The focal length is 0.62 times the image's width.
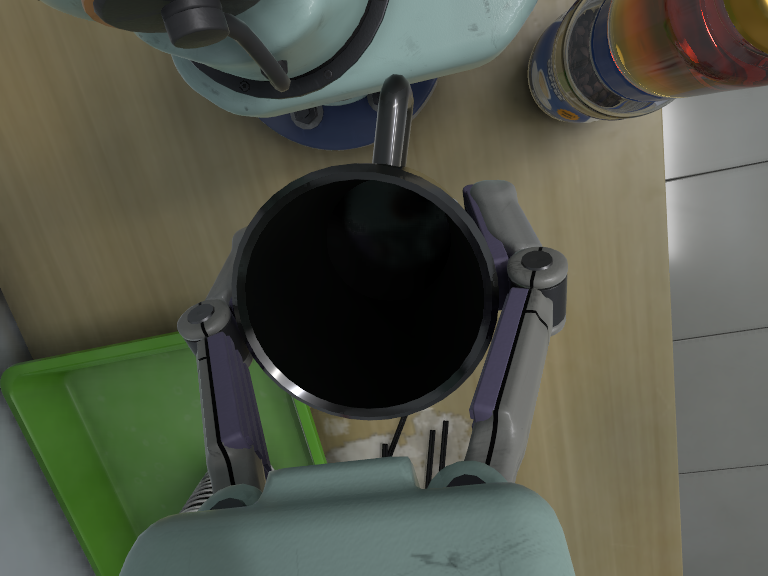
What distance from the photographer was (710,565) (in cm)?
140.3

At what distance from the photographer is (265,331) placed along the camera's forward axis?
4.39 inches

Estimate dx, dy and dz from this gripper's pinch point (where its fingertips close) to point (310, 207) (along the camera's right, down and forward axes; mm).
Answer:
(-17, -12, 2)

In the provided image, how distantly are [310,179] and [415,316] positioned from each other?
71 mm

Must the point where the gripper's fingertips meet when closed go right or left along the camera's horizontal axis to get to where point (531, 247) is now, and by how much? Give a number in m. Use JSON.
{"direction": "right", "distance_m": 0.034}

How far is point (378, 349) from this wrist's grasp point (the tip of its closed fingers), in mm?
29

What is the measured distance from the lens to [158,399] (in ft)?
1.67

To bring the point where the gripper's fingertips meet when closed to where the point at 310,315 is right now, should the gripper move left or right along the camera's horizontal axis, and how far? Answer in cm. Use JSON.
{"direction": "left", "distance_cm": 1.8}

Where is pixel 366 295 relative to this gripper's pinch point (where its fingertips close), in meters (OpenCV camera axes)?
(-0.003, 0.013, 0.043)

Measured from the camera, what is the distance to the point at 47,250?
47.1cm

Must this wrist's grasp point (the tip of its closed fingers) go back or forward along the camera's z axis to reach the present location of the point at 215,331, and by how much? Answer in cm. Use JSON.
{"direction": "back", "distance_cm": 2.4}

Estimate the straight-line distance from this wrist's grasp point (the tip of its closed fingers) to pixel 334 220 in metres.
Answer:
0.04

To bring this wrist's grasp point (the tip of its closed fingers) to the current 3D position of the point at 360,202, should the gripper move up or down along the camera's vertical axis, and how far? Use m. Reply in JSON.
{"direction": "up", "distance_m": 0.019}

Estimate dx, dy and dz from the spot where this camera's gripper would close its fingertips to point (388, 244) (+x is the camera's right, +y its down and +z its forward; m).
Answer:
(0.004, -0.005, 0.037)

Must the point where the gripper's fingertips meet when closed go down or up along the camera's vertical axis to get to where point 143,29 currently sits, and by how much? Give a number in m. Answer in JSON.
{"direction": "up", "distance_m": 0.061}

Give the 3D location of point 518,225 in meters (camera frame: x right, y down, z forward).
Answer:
(0.031, -0.014, 0.110)

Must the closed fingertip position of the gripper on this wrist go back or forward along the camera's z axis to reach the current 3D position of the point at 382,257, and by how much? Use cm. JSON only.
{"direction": "forward", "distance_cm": 3.9}

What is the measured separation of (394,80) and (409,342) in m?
0.07

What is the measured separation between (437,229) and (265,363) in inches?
3.16

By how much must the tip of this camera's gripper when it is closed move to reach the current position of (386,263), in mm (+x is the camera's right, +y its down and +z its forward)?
(4, 2, 39)
